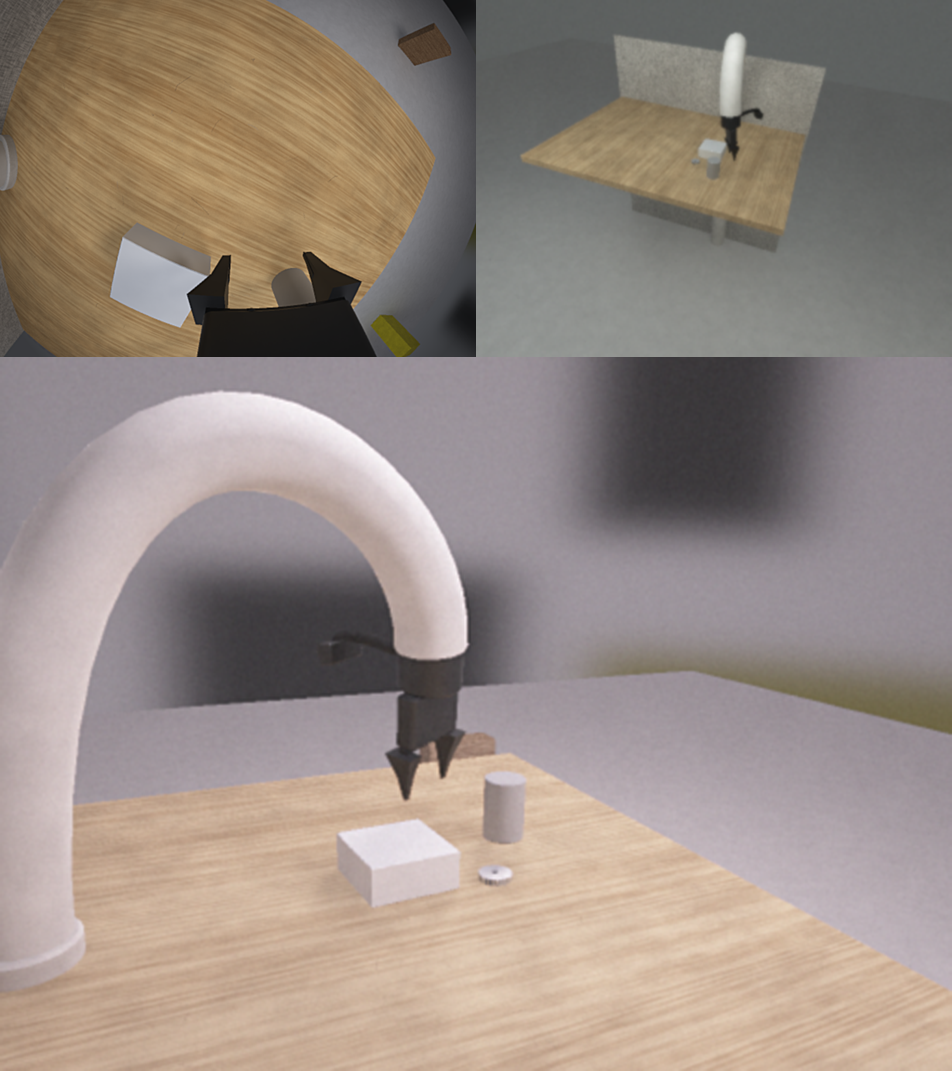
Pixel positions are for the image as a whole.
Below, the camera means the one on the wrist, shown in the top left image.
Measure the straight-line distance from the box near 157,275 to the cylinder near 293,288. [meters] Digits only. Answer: 0.142
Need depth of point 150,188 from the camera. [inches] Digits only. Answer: 7.5
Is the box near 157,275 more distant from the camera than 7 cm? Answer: yes
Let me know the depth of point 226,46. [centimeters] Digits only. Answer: 17.4
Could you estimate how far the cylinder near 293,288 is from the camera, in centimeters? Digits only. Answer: 18.4
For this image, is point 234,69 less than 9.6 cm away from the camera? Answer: no
